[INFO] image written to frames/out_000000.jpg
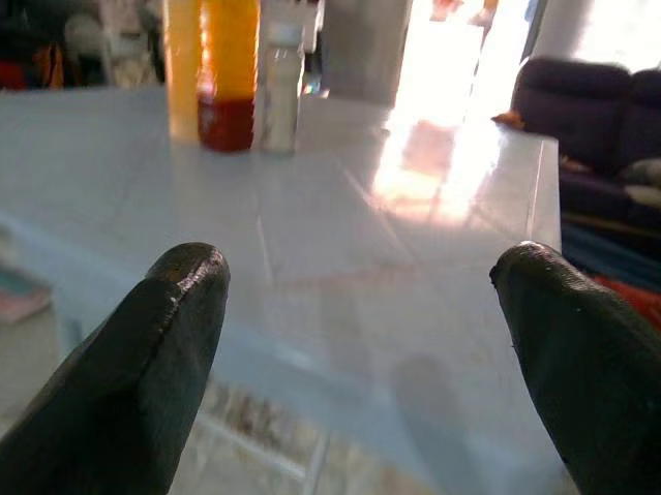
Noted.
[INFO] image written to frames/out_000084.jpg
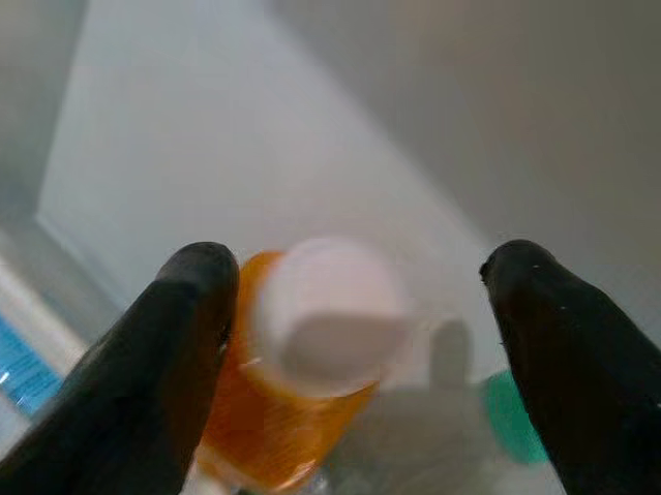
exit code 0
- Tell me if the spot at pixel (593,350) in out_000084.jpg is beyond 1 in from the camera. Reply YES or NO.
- YES.
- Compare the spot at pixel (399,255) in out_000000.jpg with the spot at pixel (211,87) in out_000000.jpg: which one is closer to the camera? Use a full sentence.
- Between the spot at pixel (399,255) in out_000000.jpg and the spot at pixel (211,87) in out_000000.jpg, the one that comes first in depth is the spot at pixel (399,255) in out_000000.jpg.
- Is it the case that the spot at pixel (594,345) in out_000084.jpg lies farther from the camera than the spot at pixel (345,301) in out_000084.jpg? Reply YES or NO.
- NO.
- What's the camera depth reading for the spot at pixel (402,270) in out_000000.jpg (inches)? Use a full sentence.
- The estimated depth of the spot at pixel (402,270) in out_000000.jpg from the camera is 10.6 in.
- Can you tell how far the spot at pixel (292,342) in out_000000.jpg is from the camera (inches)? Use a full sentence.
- The spot at pixel (292,342) in out_000000.jpg has a depth from the camera of 7.8 in.
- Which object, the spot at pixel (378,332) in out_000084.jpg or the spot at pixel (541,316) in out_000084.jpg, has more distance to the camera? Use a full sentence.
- When the spot at pixel (378,332) in out_000084.jpg and the spot at pixel (541,316) in out_000084.jpg are compared by camera distance, the farther is the spot at pixel (378,332) in out_000084.jpg.
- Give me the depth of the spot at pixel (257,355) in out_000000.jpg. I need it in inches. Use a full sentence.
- Along the camera's viewing axis, the spot at pixel (257,355) in out_000000.jpg is 7.8 in out.
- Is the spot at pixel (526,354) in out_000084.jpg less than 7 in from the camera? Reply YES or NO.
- YES.
